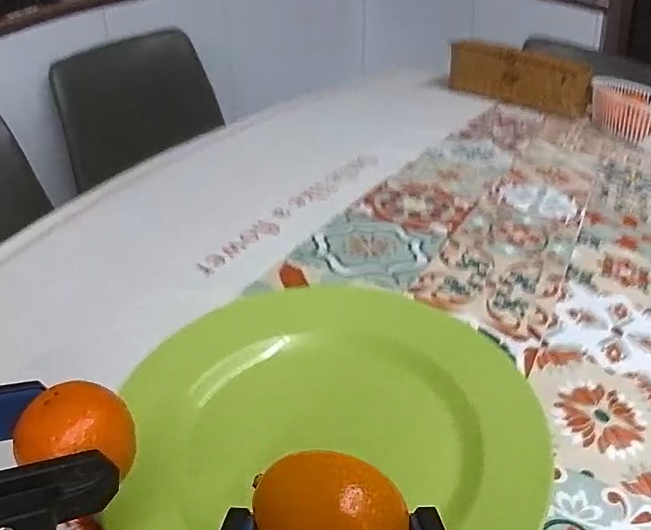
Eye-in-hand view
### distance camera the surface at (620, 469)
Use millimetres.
218 mm

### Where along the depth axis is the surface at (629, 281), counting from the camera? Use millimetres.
370 mm

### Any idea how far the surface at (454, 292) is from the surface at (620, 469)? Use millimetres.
168 mm

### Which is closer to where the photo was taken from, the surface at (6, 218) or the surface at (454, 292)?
The surface at (454, 292)

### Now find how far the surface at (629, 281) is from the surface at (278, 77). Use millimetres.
1352 mm

